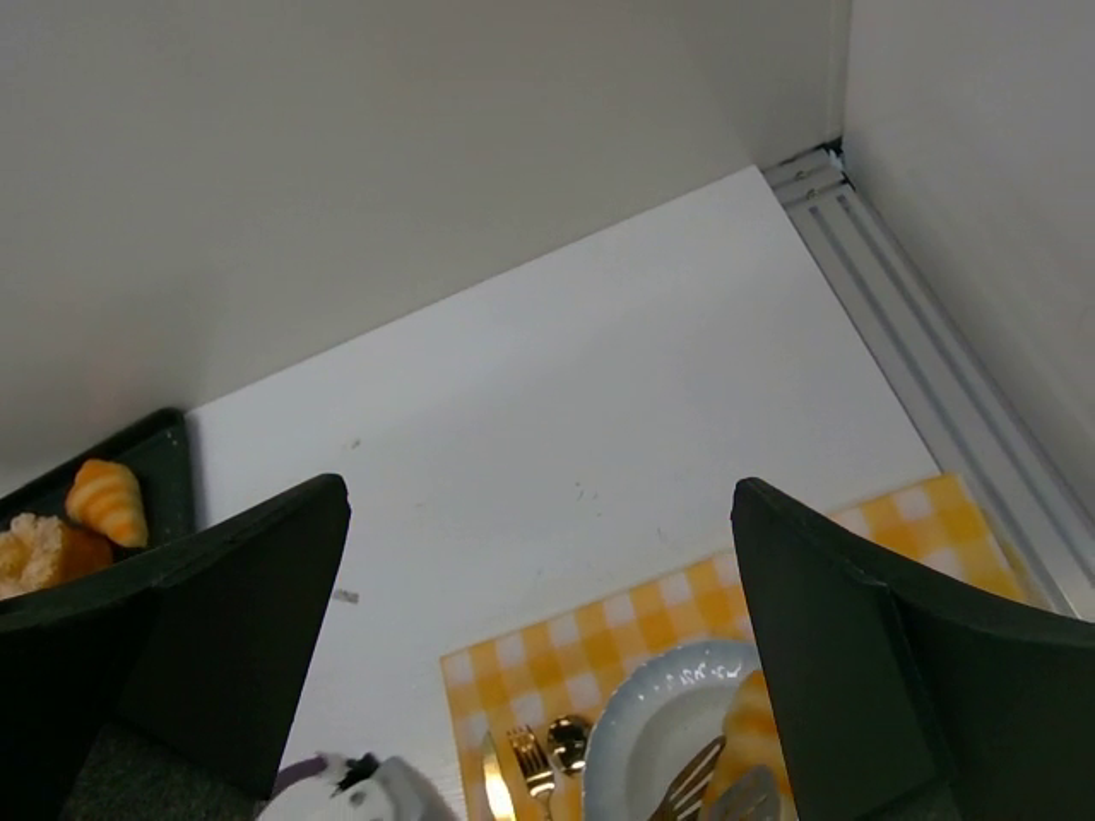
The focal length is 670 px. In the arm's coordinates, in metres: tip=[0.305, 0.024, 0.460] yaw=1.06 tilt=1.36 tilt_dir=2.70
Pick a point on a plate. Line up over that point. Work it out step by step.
Plate: pixel (651, 729)
Going straight down, the gripper lands at: (740, 674)
Gap right in the picture ≈ -0.070 m
Gap up in the picture ≈ -0.036 m
Picture right, in the arm's axes = (cos(yaw), sin(yaw)) = (cos(1.06), sin(1.06)) = (0.489, 0.872)
Picture up, in the arm's axes = (-sin(yaw), cos(yaw)) = (-0.872, 0.489)
Move = gap right × picture right + gap up × picture up = -0.070 × (0.489, 0.872) + (-0.036) × (-0.872, 0.489) = (-0.003, -0.079) m
Target = tip + move = (0.305, 0.024) + (-0.003, -0.079) = (0.302, -0.055) m
Length of the move = √((-0.003)² + (-0.079)²) = 0.079 m
Already lined up (within 0.02 m)? 0.079 ≥ 0.02, so no
